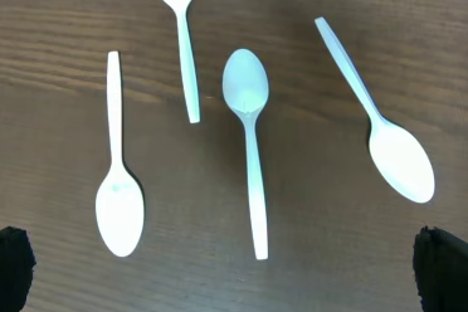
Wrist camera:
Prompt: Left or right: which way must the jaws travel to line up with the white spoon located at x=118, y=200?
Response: I'd say left.

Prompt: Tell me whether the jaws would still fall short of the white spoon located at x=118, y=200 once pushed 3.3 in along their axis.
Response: yep

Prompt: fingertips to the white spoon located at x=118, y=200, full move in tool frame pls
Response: Go 3.0 in left, 5.2 in down and 7.2 in forward.

